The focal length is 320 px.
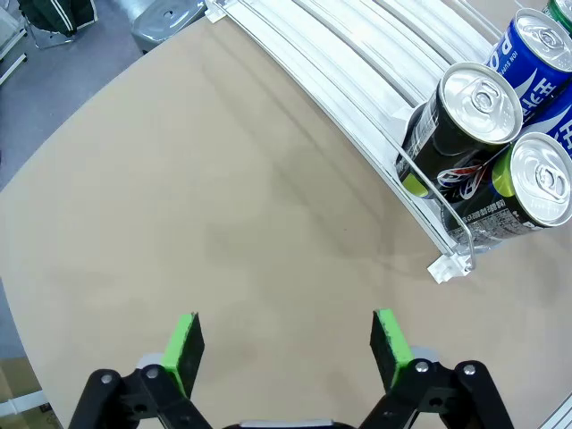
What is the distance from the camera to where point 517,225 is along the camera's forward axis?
145mm

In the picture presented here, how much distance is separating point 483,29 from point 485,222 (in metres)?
0.272

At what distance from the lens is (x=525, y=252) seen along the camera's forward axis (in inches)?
9.35

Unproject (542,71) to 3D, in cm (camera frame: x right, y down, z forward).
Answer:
(15.0, -8.5, 13.1)

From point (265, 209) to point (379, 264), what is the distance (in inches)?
4.16

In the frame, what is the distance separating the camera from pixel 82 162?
307 mm

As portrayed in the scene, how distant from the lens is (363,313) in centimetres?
24.8

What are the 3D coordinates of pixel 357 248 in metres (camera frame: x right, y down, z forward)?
(0.058, 0.026, 0.258)

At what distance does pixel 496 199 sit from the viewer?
14.9 cm

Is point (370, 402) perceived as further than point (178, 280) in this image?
No

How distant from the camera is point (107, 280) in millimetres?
278

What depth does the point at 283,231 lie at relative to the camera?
0.879 feet

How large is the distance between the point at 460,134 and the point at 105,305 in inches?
12.79

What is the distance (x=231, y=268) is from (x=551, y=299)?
0.307 metres

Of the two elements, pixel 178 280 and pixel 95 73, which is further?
pixel 95 73

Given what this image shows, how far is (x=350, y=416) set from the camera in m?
0.233

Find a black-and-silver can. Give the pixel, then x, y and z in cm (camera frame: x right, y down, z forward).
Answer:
(465, 125), at (9.0, -4.6, 14.1)

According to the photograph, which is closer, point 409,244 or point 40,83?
point 409,244
